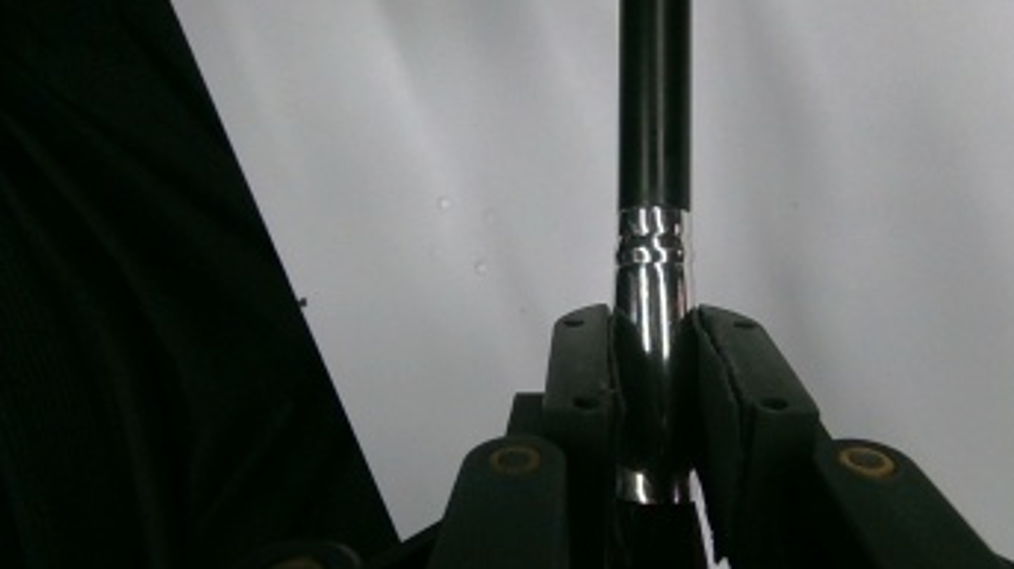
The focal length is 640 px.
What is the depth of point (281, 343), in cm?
27.0
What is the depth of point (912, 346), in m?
0.177
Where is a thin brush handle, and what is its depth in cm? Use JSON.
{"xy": [652, 255], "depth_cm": 9.6}
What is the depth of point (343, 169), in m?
0.195
